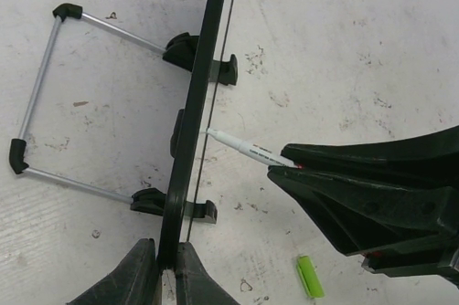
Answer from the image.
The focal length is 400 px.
[INFO] gripper tip distance to the white marker at <249, 149>: 16 centimetres.
[INFO] L/R offset to the green marker at <304, 268>: 12 centimetres right.
